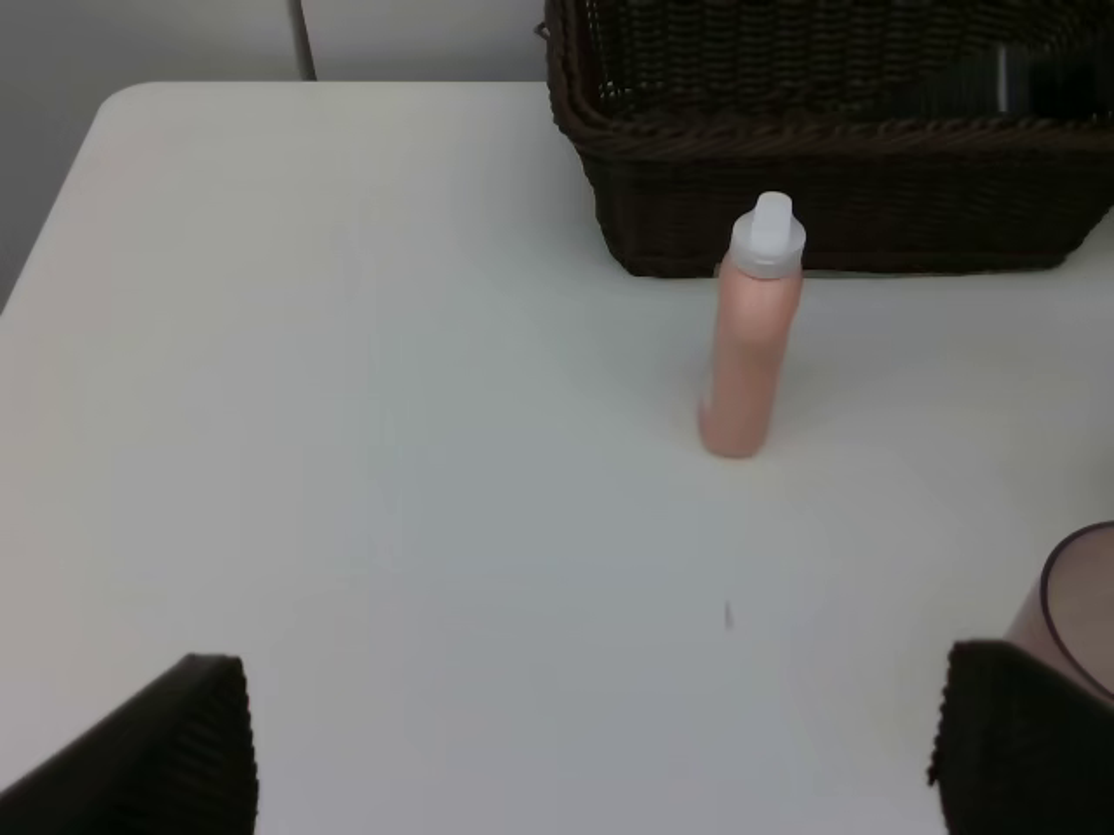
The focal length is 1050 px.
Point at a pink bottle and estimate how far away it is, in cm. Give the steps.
Position in the image: (759, 270)
Edges: (718, 320), (788, 329)
Size in pixels = √((788 - 718)² + (329 - 320)²) = 71 px
True size ≈ 2.7 cm
Distance from the camera = focal length × true size / size in pixels = 1050 × 2.7 / 71 = 39.9 cm
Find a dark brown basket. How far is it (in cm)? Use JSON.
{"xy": [698, 105], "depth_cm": 62.3}
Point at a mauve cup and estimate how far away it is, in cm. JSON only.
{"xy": [1066, 618], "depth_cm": 32.4}
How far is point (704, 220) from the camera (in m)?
0.504
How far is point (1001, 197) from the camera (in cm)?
49.2
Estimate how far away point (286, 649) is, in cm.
40.5
